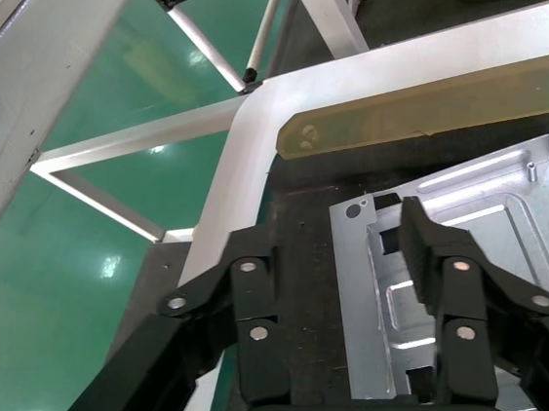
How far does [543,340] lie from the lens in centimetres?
8.8

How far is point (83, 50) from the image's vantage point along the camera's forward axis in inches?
8.44

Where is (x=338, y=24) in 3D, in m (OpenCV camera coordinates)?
(0.073, -0.204, 0.473)

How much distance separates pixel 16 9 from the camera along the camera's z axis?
0.189 metres

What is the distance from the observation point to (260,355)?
0.290 feet

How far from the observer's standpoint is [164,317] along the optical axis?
10.2 cm

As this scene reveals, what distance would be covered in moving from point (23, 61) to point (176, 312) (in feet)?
0.481

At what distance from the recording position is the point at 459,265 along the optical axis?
0.111 metres

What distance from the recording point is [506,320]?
0.325 ft

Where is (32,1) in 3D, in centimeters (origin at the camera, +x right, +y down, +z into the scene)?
(-10.4, -8.8, 19.4)

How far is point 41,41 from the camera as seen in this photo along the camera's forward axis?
197 millimetres

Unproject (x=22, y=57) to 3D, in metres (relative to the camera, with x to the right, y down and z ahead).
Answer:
(-0.106, -0.063, 0.191)

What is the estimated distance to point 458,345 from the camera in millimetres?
85
